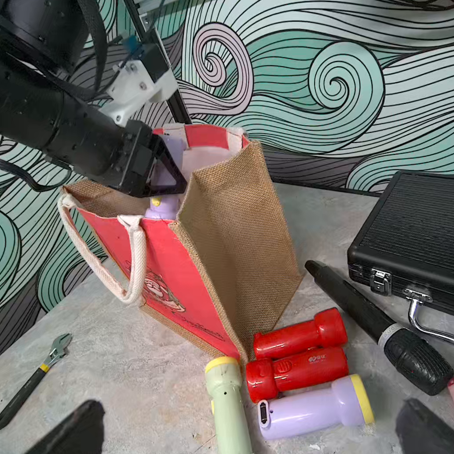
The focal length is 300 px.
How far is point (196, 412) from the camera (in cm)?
39.3
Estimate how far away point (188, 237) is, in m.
0.281
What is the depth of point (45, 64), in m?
0.240
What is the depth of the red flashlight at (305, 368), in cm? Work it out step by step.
True size ≈ 12.3 cm
Edge pixels: (246, 383), (346, 359)
Apparent size = √((346 − 246)² + (383 − 359)²) = 103 px
Depth = focal length × true size / apparent size = 300 × 12.3 / 103 = 35.8 cm
